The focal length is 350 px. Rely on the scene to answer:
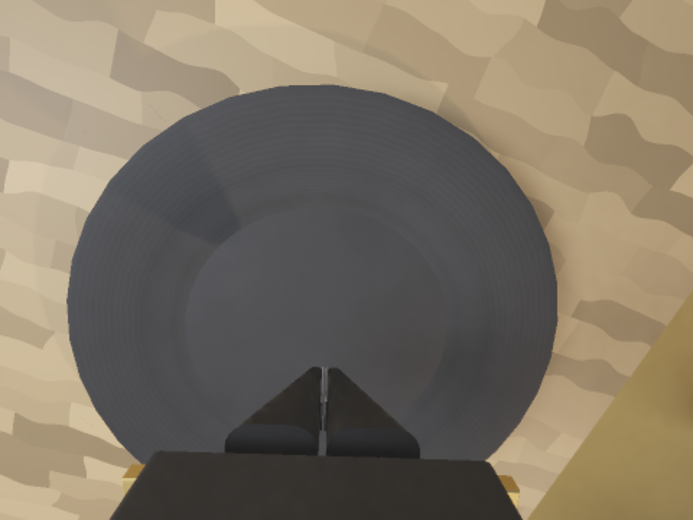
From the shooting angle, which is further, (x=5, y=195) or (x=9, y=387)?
(x=9, y=387)

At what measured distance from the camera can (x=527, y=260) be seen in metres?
0.183

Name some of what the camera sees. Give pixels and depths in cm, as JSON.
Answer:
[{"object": "plate", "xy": [312, 275], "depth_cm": 18.8}]

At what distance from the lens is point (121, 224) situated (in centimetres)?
16.2

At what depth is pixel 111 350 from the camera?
0.595 ft

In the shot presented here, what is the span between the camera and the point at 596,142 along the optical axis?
0.183 meters

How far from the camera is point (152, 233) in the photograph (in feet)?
0.547

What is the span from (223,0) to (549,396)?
0.924ft

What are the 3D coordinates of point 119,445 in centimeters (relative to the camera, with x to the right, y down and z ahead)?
(-14.6, 11.8, 21.6)

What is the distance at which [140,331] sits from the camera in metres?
0.183

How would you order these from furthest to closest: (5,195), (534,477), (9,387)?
(534,477)
(9,387)
(5,195)

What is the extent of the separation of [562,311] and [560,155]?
0.292 ft

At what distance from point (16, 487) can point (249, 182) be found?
0.259 metres

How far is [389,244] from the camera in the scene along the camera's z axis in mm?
186

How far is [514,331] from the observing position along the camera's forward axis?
19.7 centimetres

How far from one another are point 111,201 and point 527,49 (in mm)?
206

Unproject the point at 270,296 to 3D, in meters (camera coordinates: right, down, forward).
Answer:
(-0.042, 0.020, 0.190)
